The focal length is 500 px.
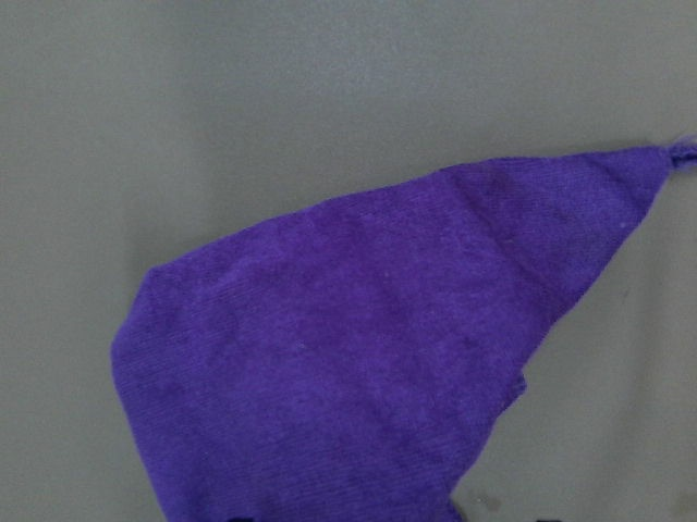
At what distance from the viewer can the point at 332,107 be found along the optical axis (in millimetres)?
186

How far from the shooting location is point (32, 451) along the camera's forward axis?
0.646ft

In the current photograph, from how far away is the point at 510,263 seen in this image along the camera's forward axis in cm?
16.1

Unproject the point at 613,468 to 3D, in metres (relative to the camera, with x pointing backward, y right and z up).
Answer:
(-0.205, 0.108, -0.085)

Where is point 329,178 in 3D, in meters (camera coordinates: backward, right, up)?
(-0.189, -0.008, 0.030)

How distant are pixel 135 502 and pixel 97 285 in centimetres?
8.9

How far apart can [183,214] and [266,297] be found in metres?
0.053

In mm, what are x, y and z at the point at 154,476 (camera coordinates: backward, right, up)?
(-161, -63, -70)

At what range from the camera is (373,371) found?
0.147 metres

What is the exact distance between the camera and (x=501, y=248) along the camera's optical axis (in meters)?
0.164

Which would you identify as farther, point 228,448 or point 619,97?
point 619,97

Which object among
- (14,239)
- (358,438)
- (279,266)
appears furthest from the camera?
(14,239)

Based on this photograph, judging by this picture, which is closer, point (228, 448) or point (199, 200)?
point (228, 448)

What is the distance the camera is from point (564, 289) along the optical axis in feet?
0.556

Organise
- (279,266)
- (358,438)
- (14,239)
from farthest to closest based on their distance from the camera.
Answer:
1. (14,239)
2. (279,266)
3. (358,438)

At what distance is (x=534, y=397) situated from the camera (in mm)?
201

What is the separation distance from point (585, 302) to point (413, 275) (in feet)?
0.269

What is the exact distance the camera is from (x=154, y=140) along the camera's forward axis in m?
0.185

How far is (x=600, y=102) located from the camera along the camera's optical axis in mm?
189

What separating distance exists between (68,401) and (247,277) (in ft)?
0.311

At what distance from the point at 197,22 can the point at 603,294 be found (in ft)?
0.604

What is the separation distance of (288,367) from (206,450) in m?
0.037

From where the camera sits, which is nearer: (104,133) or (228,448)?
(228,448)
